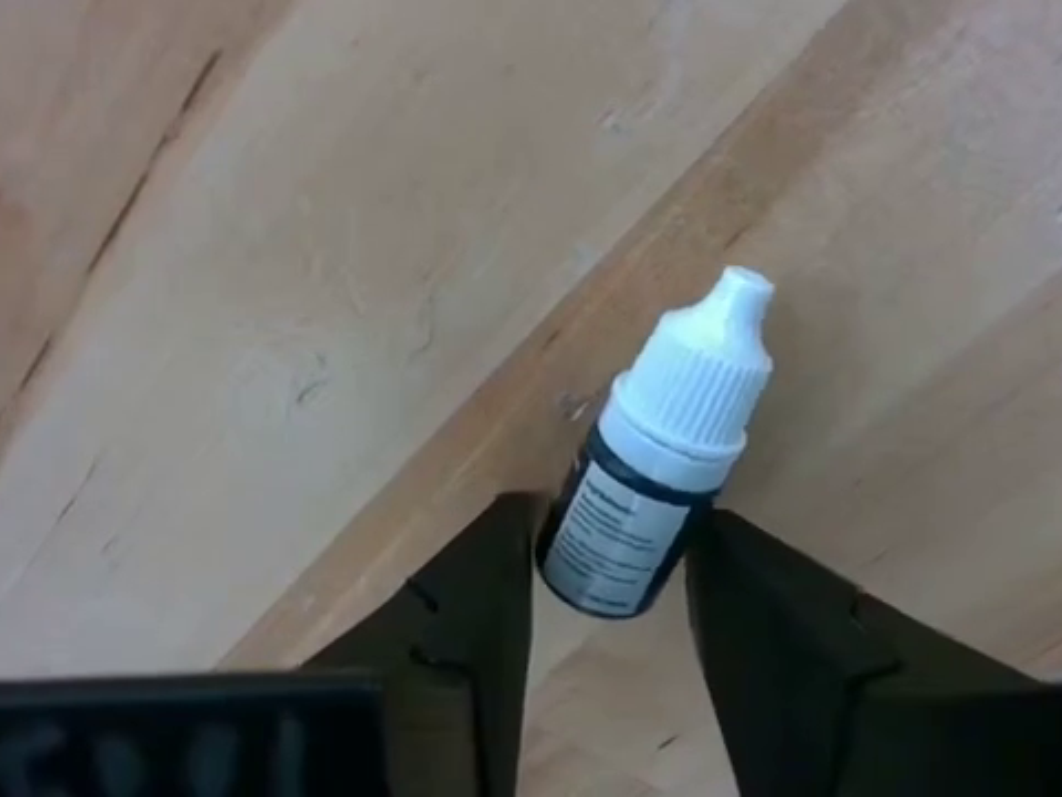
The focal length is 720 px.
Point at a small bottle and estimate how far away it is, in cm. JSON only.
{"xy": [662, 450], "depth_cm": 8.3}
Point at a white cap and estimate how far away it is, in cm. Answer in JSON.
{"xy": [686, 390], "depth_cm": 8.0}
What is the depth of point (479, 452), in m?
0.10
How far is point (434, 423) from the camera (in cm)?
10.0
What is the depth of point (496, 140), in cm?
8.0
